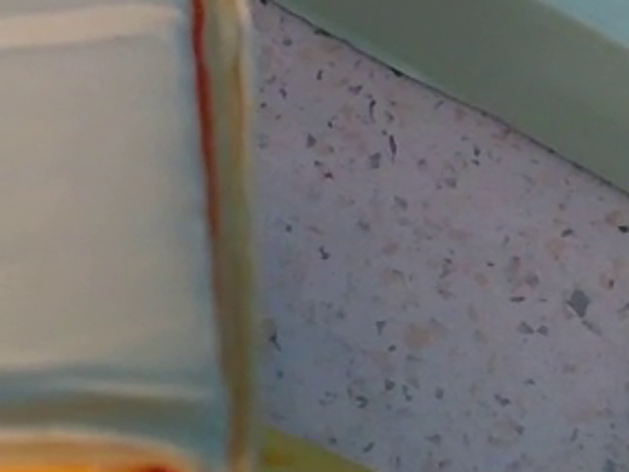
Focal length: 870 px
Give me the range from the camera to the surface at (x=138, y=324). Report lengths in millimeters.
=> Roughly 68mm.
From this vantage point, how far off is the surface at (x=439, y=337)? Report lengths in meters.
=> Close to 0.150m.
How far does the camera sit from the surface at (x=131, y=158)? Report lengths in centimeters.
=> 7.1cm.
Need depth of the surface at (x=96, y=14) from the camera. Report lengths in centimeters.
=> About 7.3cm.
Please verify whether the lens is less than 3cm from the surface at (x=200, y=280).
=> no
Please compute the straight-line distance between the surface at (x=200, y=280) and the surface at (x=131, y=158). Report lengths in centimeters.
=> Approximately 1.2cm.
